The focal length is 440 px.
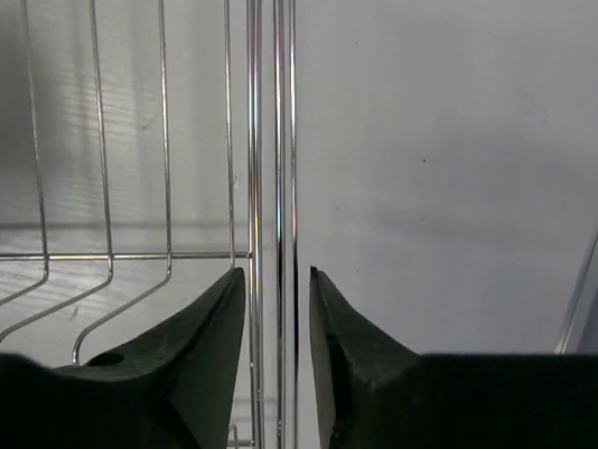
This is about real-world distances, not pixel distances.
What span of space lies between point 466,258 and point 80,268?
0.716 ft

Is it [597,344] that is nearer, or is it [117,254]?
[117,254]

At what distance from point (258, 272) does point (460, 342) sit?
0.131 metres

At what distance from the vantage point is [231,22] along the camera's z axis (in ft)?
0.725

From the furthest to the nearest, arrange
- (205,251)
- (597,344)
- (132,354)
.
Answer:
(597,344) > (205,251) > (132,354)

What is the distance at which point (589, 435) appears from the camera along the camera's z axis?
0.099 ft

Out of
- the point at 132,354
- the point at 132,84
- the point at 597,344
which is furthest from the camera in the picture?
the point at 597,344

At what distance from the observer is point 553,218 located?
25.7cm

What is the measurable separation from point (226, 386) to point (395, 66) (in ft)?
0.614

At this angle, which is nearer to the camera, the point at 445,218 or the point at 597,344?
the point at 445,218

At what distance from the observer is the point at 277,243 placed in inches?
9.49

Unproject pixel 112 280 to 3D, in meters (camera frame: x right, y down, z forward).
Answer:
(-0.104, 0.031, 0.242)

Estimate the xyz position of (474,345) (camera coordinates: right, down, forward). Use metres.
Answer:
(0.106, 0.073, 0.268)

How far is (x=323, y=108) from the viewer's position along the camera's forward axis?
233 mm

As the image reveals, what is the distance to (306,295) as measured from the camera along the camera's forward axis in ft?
0.820

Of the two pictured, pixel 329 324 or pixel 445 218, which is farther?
pixel 445 218

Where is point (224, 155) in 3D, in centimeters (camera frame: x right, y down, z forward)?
(-4.0, -3.7, 23.4)

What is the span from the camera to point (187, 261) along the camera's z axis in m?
0.243

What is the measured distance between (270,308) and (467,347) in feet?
0.405

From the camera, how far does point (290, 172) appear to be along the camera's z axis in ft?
0.780

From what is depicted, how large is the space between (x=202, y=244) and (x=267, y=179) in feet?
0.166

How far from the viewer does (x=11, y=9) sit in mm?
211

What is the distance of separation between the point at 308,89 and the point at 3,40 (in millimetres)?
154
